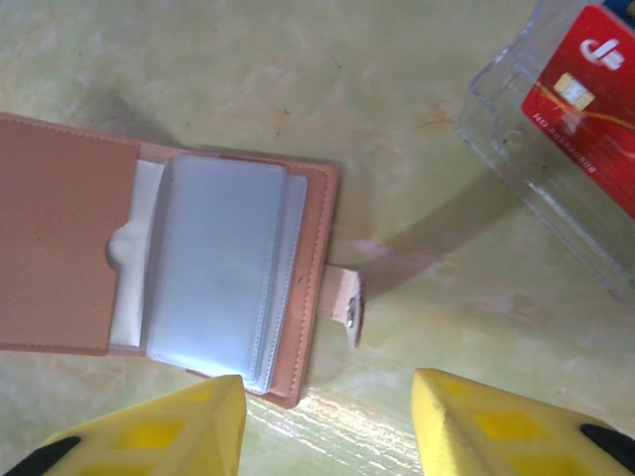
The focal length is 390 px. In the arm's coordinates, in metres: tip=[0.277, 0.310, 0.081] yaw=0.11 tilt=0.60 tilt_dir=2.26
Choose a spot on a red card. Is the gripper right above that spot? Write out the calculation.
Red card: pixel (586, 99)
Going straight down, the gripper lands at: (386, 337)
Error right in the picture ≈ 0.066 m
Error up in the picture ≈ 0.075 m
Picture right, in the arm's axes = (cos(yaw), sin(yaw)) = (cos(0.11), sin(0.11)) = (0.994, 0.110)
Picture up, in the arm's axes = (-sin(yaw), cos(yaw)) = (-0.110, 0.994)
Move = error right * picture right + error up * picture up = 0.066 * (0.994, 0.110) + 0.075 * (-0.110, 0.994) = (0.057, 0.082) m
New position = tip + move = (0.277, 0.310) + (0.057, 0.082) = (0.334, 0.392) m
Distance to move = sqrt(0.057^2 + 0.082^2) = 0.100 m
Lined up (within 0.02 m)? 0.100 >= 0.02, so no
